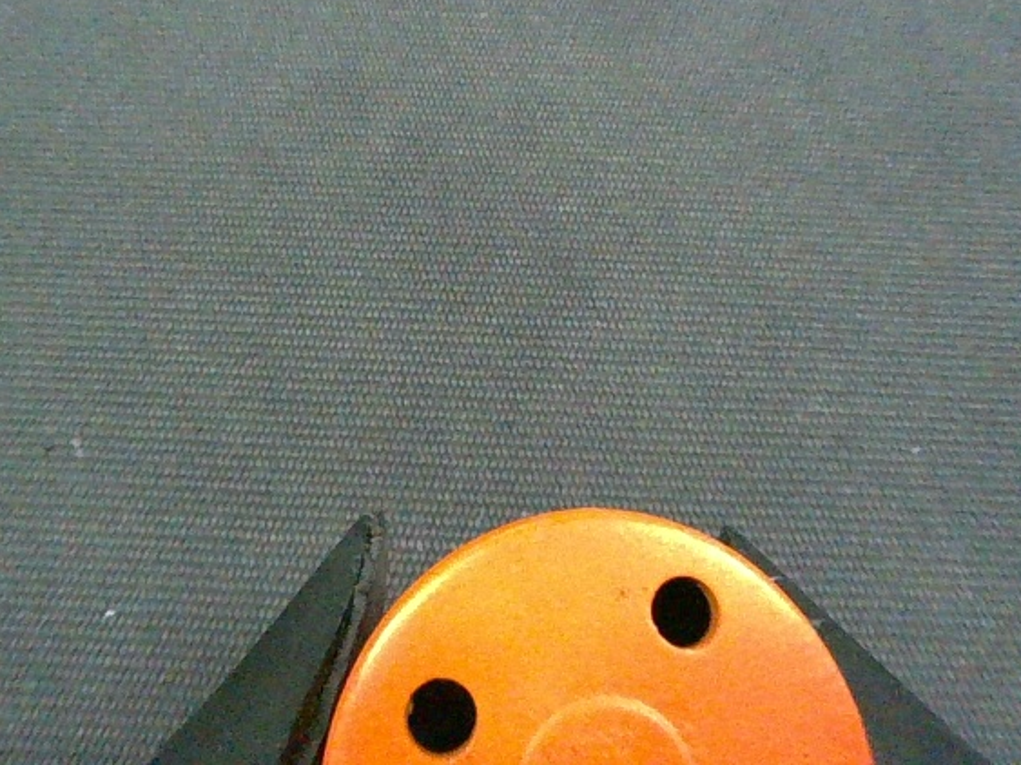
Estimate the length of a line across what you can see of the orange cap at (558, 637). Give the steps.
True span ≈ 4.1 cm
Edges: (372, 637), (818, 637)
Span in pixels = 818 - 372 = 446 px
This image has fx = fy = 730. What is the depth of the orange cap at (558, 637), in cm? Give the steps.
Distance = focal length · true span / span in pixels = 730 · 4.1 / 446 = 6.7 cm
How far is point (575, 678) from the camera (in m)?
0.07
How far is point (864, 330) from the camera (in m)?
0.16
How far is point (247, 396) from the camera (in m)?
0.16
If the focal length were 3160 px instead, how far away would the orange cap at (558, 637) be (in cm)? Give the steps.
Distance = focal length · true span / span in pixels = 3160 · 4.1 / 446 = 29.0 cm
